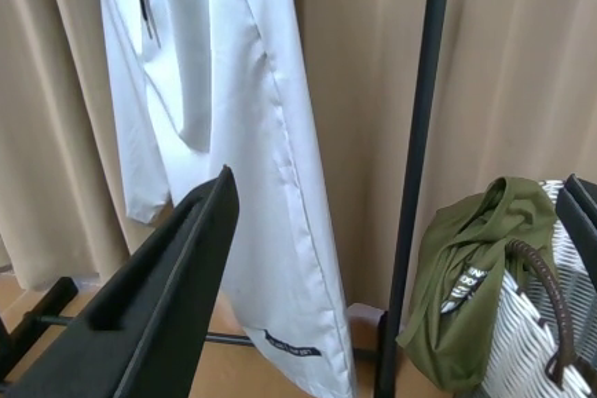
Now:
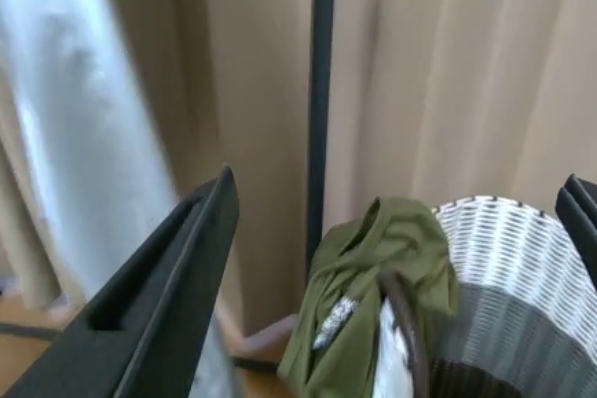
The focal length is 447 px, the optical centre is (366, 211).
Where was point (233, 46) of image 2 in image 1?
[321, 52]
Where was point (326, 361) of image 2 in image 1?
[458, 323]
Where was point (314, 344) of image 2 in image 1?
[442, 311]
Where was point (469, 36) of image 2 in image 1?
[539, 39]
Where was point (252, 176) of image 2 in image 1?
[327, 173]
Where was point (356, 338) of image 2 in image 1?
[486, 303]
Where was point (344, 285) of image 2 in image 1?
[468, 258]
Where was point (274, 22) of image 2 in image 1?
[360, 30]
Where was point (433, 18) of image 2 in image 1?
[508, 23]
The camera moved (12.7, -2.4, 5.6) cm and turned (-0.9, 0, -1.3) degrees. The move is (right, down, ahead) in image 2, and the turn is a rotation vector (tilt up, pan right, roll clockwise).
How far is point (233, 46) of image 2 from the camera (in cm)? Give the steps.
Same point in image 1: (321, 52)
Lens distortion: small
Corrected for the turn = (321, 52) rotated by (0.9, 0, 1.3) degrees = (324, 43)
Disparity in x = 324 - 233 = 91 px
Pixels from centre = 324 - 366 = -42 px
Depth = (focal length * move right - pixels from centre * move ahead) / disparity = (447 * 12.7 - (-42) * 5.6) / 91 = (5676.9 - (-235.2)) / 91 = 5912.1 / 91 = 65.0 cm
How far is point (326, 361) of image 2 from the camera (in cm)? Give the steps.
Same point in image 1: (458, 323)
Lens distortion: small
Corrected for the turn = (458, 323) rotated by (0.9, 0, 1.3) degrees = (455, 318)
Disparity in x = 455 - 326 = 129 px
Pixels from centre = 455 - 366 = 89 px
Depth = (focal length * move right - pixels from centre * move ahead) / disparity = (447 * 12.7 - 89 * 5.6) / 129 = (5676.9 - 498.4) / 129 = 5178.5 / 129 = 40.1 cm
